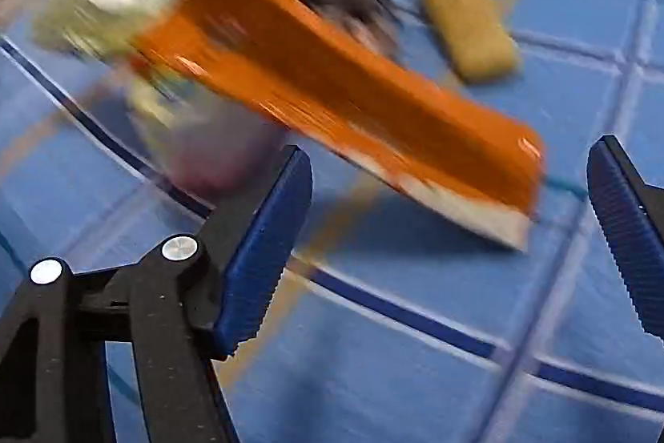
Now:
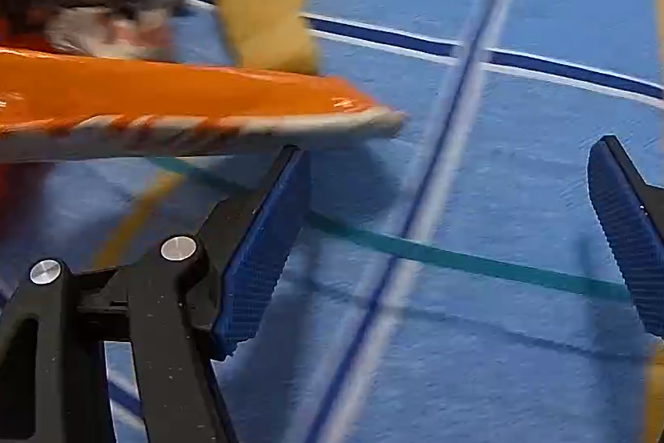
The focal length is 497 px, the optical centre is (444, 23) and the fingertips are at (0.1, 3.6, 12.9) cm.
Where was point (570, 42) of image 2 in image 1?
out of view
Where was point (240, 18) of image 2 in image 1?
[458, 29]
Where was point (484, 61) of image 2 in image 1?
[639, 66]
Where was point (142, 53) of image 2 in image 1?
[380, 50]
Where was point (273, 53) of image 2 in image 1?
[487, 55]
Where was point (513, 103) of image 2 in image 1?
[661, 100]
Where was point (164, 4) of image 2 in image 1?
[389, 15]
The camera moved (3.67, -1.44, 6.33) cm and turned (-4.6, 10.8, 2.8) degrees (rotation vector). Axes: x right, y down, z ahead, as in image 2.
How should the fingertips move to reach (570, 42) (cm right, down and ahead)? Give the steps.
In image 1: out of view, so can't triangulate
Estimated depth ≈ 19.4 cm
Right of the camera ≈ 5.1 cm
Down from the camera ≈ 0.8 cm
From the fingertips = (right, down, depth) − fingertips = (5.1, 0.8, 19.4) − (0.1, 3.6, 12.9) = (5.0, -2.8, 6.5) cm
Between the fingers? no
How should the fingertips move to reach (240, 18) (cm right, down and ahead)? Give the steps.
In image 1: (458, 29)
Lens distortion: too large to triangulate
Estimated depth ≈ 17.2 cm
Right of the camera ≈ -7.5 cm
Down from the camera ≈ -0.2 cm
From the fingertips = (right, down, depth) − fingertips = (-7.5, -0.2, 17.2) − (0.1, 3.6, 12.9) = (-7.6, -3.8, 4.3) cm
Between the fingers? no
